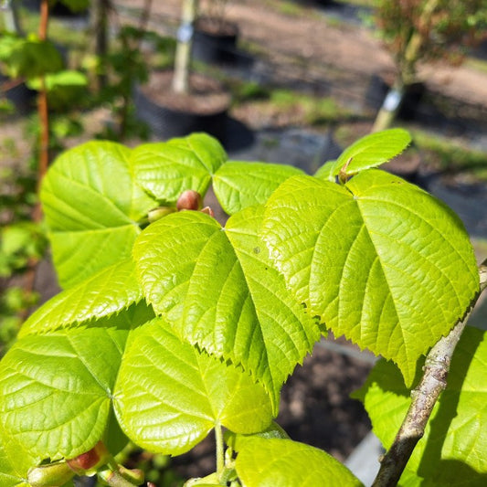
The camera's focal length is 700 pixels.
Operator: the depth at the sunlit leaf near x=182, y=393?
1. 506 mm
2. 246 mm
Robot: 2.
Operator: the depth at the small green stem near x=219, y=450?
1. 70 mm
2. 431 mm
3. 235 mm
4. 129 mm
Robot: 3.
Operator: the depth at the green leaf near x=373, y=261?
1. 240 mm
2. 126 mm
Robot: 1.
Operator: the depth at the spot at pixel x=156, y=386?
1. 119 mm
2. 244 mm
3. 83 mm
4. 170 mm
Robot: 2.
